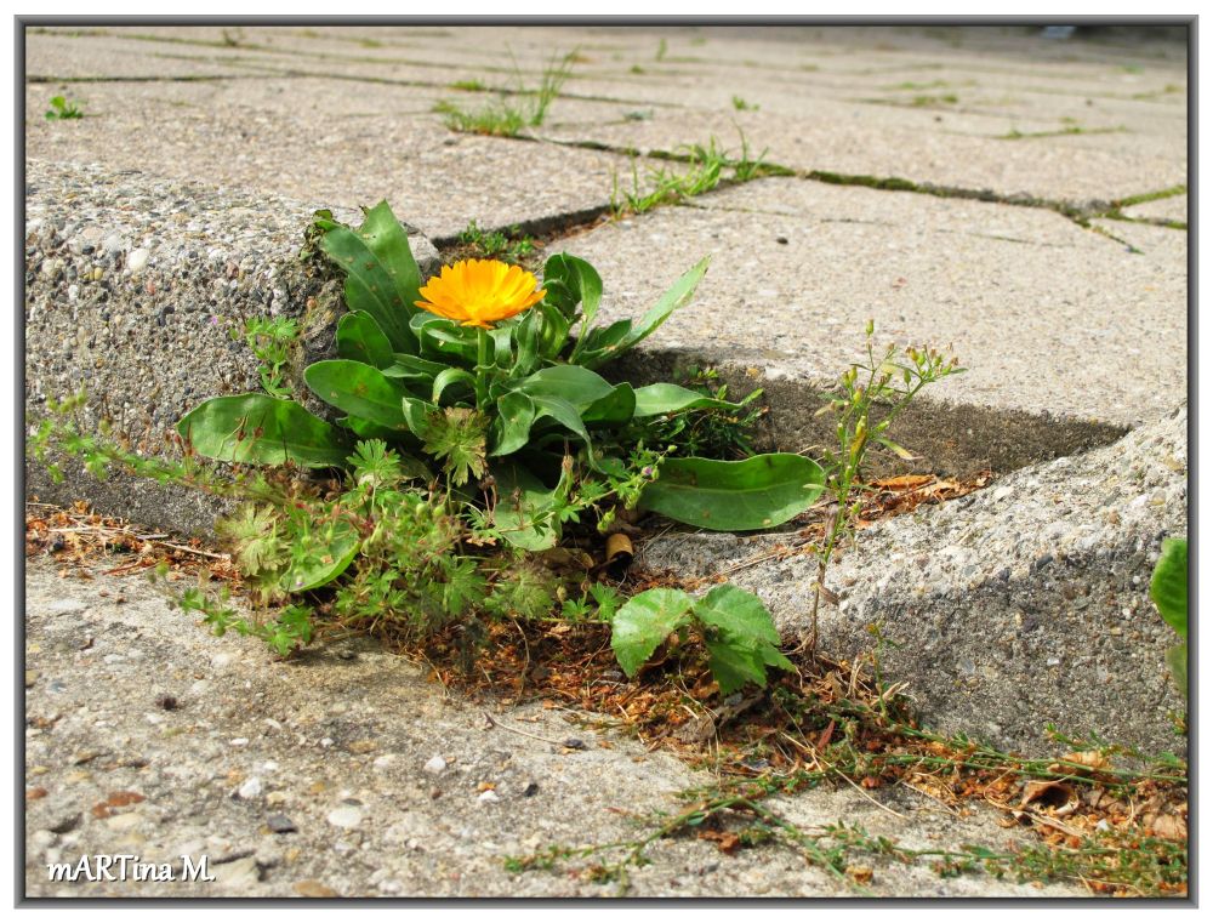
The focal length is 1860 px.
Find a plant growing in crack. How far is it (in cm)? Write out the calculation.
Location: (866, 432)
Edges: (801, 645), (898, 349)
Span in the image = sqrt((898 - 801)^2 + (645 - 349)^2) = 311 px
Physical span ≈ 11.0 cm
Depth = focal length * physical span / span in the image = 1860 * 11.0 / 311 = 65.8 cm
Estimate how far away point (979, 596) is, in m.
0.616
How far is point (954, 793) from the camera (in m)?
0.597
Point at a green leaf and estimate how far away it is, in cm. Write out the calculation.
Location: (734, 491)
Edges: (642, 496), (824, 482)
Span in the image = sqrt((824 - 642)^2 + (496 - 482)^2) = 183 px
Physical span ≈ 6.7 cm
Depth = focal length * physical span / span in the image = 1860 * 6.7 / 183 = 68.1 cm
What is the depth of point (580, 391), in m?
0.661
